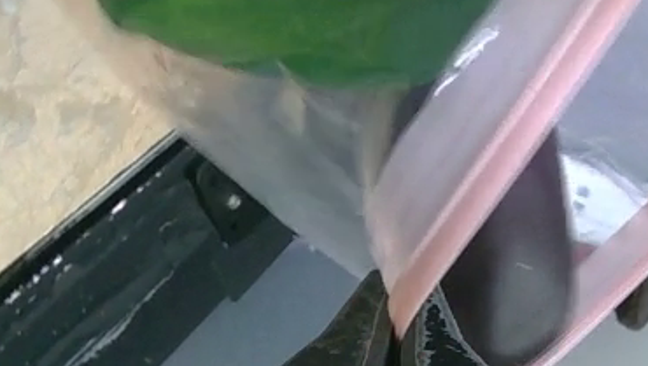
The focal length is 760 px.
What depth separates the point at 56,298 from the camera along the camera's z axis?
0.431 m

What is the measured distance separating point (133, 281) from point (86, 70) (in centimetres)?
12.8

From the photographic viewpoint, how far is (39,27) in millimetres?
385

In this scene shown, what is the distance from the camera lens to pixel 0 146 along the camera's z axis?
388mm

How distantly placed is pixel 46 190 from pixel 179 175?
0.262 ft

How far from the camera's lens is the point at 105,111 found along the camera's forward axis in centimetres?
42.7

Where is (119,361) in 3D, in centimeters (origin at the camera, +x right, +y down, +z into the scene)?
(-11.8, 10.5, 47.3)

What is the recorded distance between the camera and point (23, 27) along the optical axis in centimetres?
37.9

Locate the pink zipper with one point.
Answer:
(505, 111)

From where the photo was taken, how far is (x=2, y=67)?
1.239ft

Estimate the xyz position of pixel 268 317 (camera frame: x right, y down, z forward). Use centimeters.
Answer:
(-3.8, 9.8, 57.0)

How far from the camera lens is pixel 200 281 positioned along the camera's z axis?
1.660 ft

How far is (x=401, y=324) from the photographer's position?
4.43 inches
